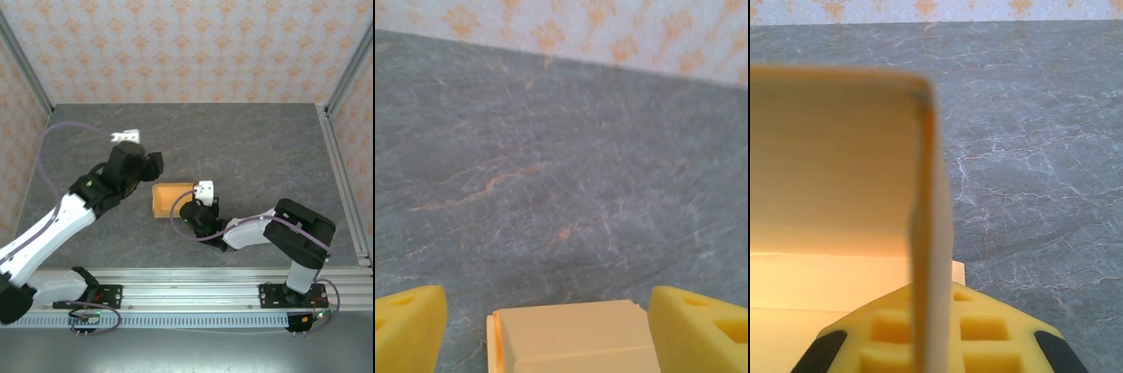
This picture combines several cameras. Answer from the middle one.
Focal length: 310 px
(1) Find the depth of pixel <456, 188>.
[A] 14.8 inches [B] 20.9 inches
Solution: A
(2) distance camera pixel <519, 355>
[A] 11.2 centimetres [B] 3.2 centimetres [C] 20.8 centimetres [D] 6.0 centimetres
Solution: C
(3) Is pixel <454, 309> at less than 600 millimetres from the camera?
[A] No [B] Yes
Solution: B
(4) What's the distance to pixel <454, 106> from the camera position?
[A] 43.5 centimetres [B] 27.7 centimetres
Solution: A
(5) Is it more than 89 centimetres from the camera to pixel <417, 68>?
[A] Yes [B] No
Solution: B
